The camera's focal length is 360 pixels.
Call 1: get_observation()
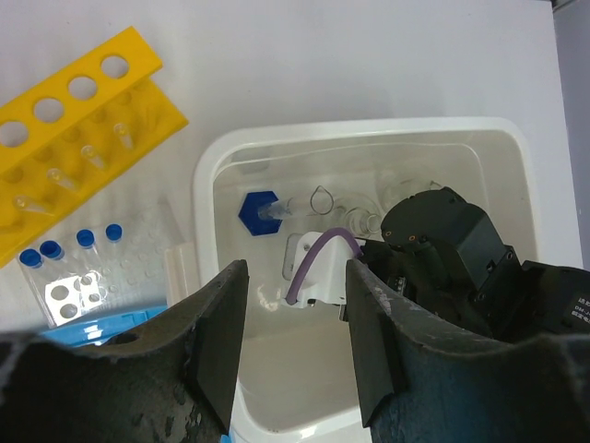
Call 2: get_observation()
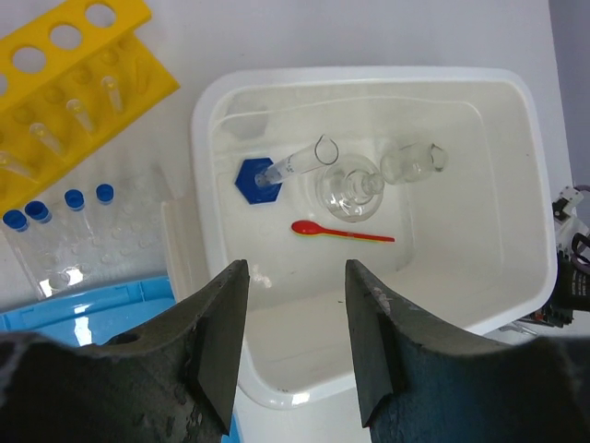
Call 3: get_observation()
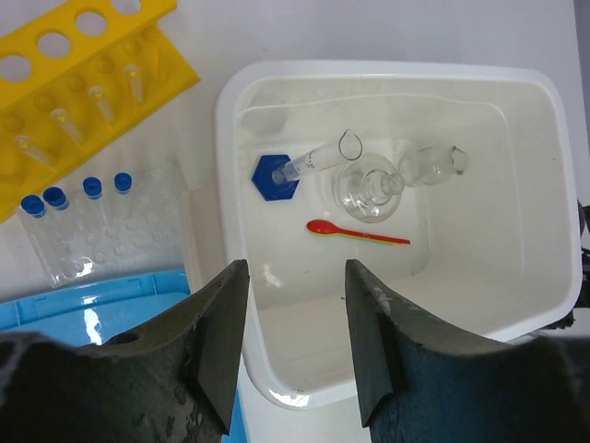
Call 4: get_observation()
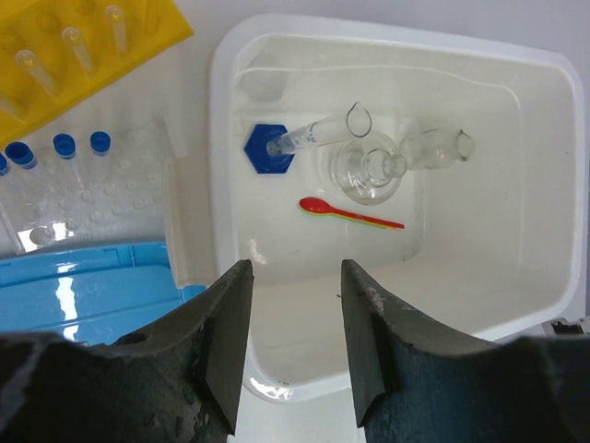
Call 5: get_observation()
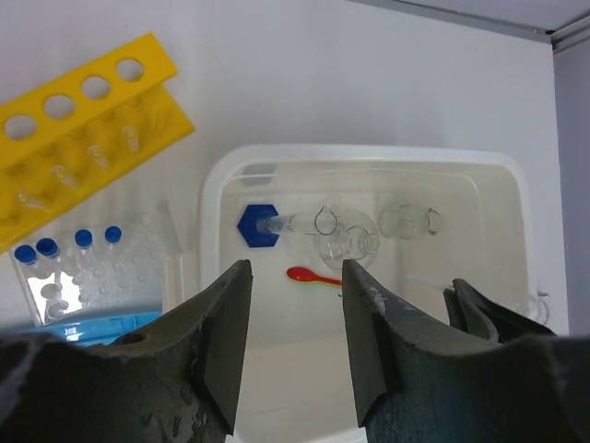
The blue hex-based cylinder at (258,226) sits 17 inches from the camera.
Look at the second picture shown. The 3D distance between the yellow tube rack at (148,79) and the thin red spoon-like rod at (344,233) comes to 11 inches.
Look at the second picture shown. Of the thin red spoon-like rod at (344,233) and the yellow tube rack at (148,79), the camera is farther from the thin red spoon-like rod.
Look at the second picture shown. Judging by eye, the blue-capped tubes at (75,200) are 11 inches from the camera.
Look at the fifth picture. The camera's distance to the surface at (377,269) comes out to 20 inches.
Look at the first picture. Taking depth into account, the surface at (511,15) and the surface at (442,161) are 15 inches apart.
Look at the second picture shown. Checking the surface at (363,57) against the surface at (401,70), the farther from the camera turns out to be the surface at (363,57).
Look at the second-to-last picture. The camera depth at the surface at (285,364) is 10 inches.
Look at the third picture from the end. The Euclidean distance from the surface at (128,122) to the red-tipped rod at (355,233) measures 11 inches.
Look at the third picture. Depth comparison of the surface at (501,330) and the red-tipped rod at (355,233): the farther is the red-tipped rod at (355,233).
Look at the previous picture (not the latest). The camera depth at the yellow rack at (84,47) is 10 inches.
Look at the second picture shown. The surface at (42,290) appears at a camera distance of 13 inches.
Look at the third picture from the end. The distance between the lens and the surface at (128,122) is 14 inches.
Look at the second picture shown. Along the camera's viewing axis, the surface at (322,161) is 10 inches out.
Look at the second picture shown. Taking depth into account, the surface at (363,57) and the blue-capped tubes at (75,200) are 15 inches apart.
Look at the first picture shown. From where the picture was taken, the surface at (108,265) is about 15 inches away.
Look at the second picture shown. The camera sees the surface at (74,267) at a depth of 13 inches.
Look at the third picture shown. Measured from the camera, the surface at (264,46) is 16 inches away.
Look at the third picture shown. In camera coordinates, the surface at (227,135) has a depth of 9 inches.
